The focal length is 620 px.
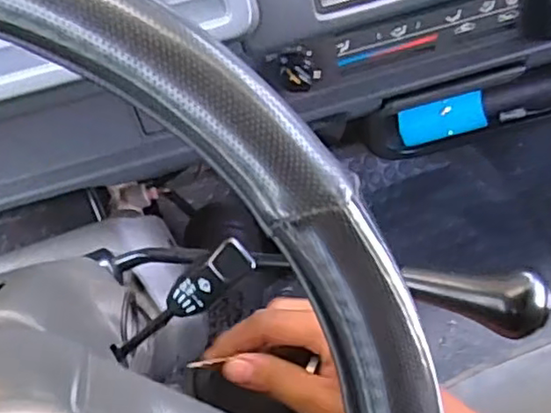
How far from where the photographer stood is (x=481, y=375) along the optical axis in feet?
2.59

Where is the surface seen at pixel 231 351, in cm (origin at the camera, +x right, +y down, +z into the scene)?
(-2.4, 8.5, 35.4)

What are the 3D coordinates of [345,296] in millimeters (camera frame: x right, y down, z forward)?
(25, 32, 213)

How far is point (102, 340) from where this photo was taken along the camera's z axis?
33.7cm

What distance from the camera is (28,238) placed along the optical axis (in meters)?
0.49

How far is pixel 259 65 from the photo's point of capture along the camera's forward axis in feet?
1.46

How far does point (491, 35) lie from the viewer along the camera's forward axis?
47.4 cm

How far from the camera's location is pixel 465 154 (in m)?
1.01

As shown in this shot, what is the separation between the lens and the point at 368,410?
0.22 metres

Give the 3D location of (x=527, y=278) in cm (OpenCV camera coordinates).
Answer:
(13.0, 3.8, 30.4)

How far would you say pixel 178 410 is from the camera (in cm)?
25.9

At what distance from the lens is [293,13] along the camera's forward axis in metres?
0.37

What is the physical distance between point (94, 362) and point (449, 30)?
1.137 feet
